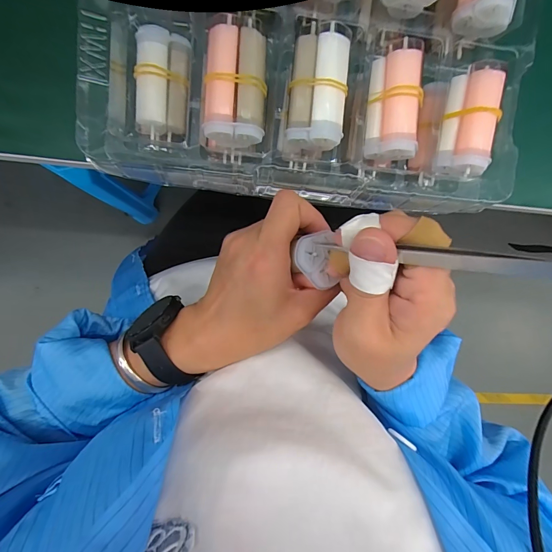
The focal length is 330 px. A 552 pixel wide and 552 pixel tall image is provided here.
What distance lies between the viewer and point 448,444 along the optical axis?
28.4 centimetres

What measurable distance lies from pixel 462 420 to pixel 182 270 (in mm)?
310

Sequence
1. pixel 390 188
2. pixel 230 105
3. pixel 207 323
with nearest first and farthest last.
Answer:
pixel 230 105 < pixel 207 323 < pixel 390 188

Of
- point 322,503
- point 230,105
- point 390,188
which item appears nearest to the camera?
point 322,503

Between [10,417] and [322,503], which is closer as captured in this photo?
[322,503]

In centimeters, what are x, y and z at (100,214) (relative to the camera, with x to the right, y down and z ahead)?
(-54.9, -19.2, 103.0)

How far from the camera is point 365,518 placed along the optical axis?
0.169 meters

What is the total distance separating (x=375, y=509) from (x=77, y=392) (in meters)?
0.216

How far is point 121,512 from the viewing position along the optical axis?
13.1 cm

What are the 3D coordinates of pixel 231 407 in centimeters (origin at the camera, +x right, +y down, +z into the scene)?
(-2.8, 8.3, 20.8)

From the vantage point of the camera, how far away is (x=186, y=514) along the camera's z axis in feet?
0.500

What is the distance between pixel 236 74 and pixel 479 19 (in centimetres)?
17.1

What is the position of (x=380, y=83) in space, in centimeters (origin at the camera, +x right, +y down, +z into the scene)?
(6.8, -12.6, 21.5)

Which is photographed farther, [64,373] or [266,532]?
[64,373]

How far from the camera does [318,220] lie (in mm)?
215

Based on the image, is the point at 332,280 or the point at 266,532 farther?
the point at 332,280

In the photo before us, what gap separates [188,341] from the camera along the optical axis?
234 mm

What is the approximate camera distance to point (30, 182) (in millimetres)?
933

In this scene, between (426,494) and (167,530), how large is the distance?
133 mm

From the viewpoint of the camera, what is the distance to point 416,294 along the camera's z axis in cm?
16.8

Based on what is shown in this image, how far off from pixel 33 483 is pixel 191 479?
0.365 feet

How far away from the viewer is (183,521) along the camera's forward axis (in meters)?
0.151

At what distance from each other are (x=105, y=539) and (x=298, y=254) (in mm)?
156
